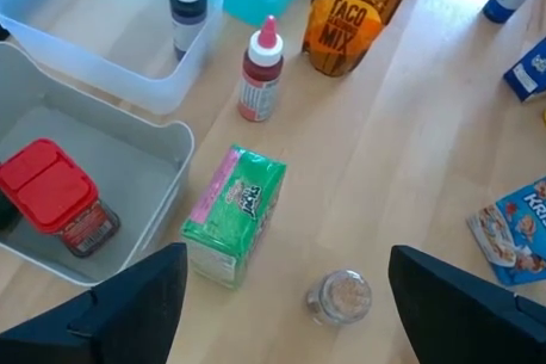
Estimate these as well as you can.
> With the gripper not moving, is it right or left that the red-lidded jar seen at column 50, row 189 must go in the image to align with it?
right
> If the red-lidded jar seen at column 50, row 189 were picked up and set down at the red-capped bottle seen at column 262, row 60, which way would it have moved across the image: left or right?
right
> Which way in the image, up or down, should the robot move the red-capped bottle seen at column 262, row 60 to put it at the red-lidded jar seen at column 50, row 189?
down
